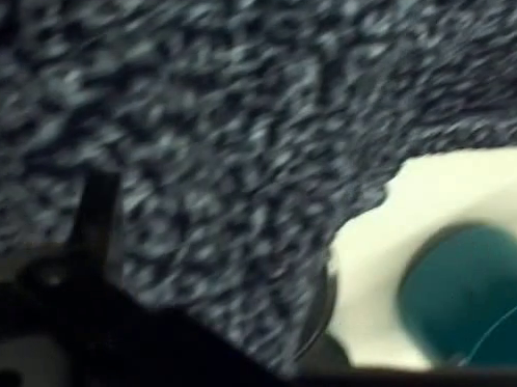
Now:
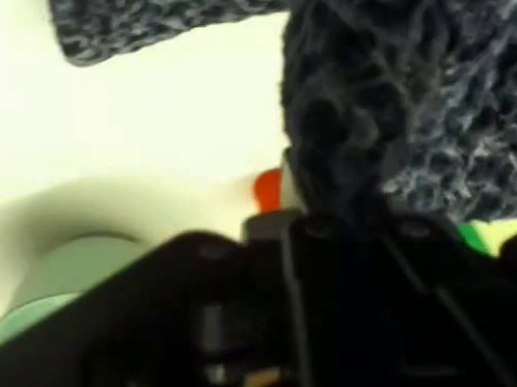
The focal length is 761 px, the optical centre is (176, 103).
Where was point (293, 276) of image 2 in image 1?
on the gripper
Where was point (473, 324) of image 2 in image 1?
on the gripper
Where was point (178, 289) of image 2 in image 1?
on the gripper
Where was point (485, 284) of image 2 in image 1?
on the gripper
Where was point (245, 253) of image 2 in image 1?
on the gripper
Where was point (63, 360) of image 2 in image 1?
on the gripper
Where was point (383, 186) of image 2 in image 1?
on the gripper
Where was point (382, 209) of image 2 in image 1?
on the gripper
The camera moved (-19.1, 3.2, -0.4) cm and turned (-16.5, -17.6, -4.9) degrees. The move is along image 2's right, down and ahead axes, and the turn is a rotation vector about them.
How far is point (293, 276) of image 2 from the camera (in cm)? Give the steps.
In image 1: it moves with the camera, so can't triangulate
Depth by eye ≈ 10.8 cm
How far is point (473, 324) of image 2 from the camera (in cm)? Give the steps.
In image 1: it moves with the camera, so can't triangulate
Depth by eye ≈ 9.5 cm
